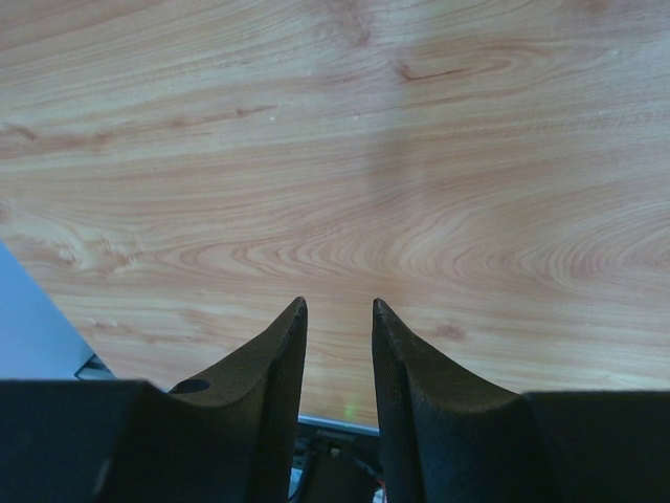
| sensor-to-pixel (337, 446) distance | 33.2cm. |
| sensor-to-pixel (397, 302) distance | 22.9cm. |
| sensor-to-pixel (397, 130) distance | 16.8cm. |
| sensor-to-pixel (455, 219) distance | 18.5cm. |
